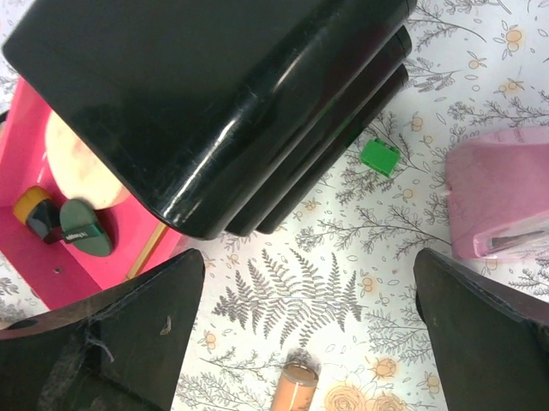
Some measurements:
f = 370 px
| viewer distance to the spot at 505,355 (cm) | 7.5 |
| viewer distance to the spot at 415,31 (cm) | 34.9 |
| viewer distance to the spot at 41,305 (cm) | 47.0 |
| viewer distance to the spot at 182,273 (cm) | 12.7 |
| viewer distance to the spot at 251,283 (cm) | 38.9 |
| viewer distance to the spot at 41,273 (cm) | 31.0 |
